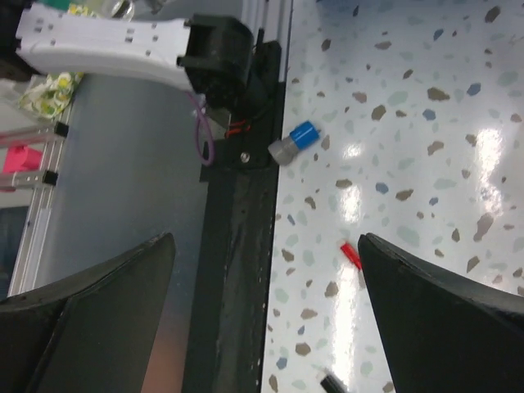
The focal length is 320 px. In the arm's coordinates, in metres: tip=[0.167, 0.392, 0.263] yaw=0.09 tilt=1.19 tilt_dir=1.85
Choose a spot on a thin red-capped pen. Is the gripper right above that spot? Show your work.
Thin red-capped pen: pixel (346, 249)
Where the gripper would land: (363, 270)
Error right in the image ~ -0.015 m
Error up in the image ~ 0.022 m
Image right, in the arm's axes = (cos(yaw), sin(yaw)) = (cos(0.09), sin(0.09)) = (0.996, 0.090)
Image up, in the arm's axes = (-sin(yaw), cos(yaw)) = (-0.090, 0.996)
Move = error right * image right + error up * image up = -0.015 * (0.996, 0.090) + 0.022 * (-0.090, 0.996) = (-0.017, 0.021) m
Goal = tip + move = (0.167, 0.392) + (-0.017, 0.021) = (0.150, 0.413) m
Distance to move = sqrt((-0.017)**2 + 0.021**2) = 0.027 m
Lined up (within 0.02 m)? 0.027 >= 0.02, so no
